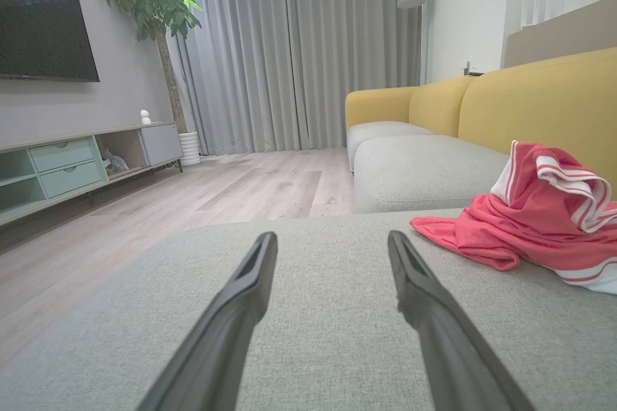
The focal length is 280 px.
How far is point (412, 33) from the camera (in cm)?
326.7
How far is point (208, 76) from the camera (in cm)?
350.8
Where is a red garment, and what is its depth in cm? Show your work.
Location: (547, 222)
Edge pixels: (553, 270), (579, 163)
Size in pixels = sqrt((579 - 553)^2 + (270 - 163)^2) = 110 px
Physical size: about 10.0 cm
Distance from the camera = focal length * physical size / size in pixels = 280 * 10.0 / 110 = 25.5 cm
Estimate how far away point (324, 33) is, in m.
3.297
